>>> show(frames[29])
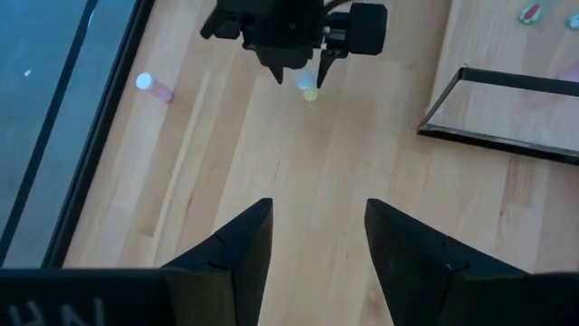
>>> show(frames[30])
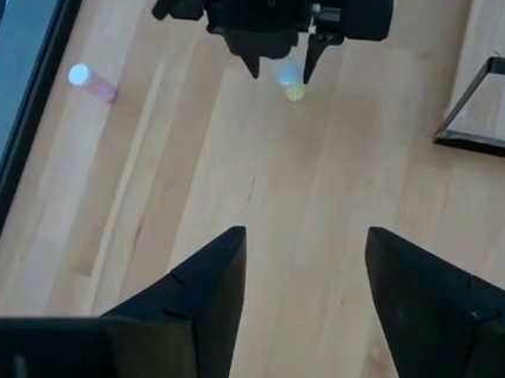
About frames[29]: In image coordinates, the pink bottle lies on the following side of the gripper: left.
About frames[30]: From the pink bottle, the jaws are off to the right as seen in the photo.
